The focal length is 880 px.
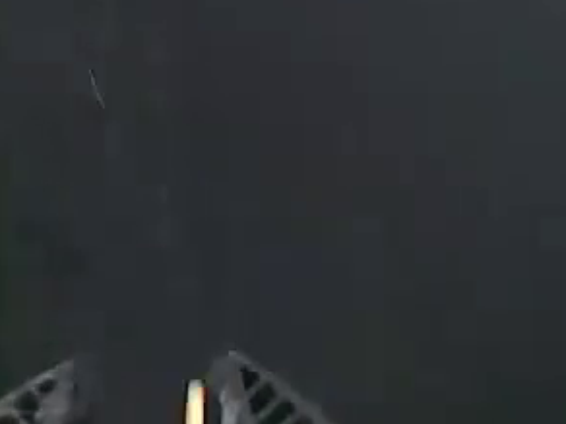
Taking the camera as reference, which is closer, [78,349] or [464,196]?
[78,349]

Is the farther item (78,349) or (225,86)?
(225,86)

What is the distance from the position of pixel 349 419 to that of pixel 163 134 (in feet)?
0.403

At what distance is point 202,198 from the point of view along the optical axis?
0.316m

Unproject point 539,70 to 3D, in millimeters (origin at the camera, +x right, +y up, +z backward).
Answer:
(105, 58, -392)

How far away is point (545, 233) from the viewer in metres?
0.348

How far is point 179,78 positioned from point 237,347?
0.113 m

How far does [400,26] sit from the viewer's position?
386mm

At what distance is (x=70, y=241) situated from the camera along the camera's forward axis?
0.293m

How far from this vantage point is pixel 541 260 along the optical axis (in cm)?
34.1

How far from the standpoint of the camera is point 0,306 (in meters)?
0.274

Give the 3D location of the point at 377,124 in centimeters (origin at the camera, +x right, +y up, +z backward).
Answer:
(3.6, 3.4, -35.5)

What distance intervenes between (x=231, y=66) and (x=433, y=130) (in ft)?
0.272

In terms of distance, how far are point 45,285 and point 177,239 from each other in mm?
49

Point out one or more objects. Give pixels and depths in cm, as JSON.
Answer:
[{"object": "worktop", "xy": [419, 163], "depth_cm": 35.0}]

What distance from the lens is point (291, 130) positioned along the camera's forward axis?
1.123 ft

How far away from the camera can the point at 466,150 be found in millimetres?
359
